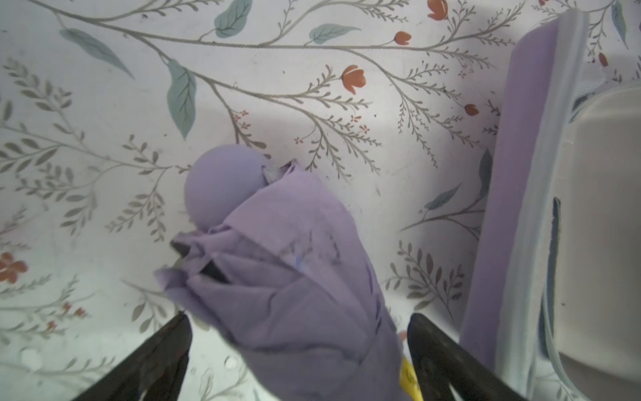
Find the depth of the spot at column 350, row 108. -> 13.0 cm
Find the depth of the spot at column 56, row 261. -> 10.9 cm
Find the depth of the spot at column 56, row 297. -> 10.8 cm
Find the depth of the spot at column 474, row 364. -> 6.4 cm
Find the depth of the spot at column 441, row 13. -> 13.9 cm
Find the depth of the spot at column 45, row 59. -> 11.3 cm
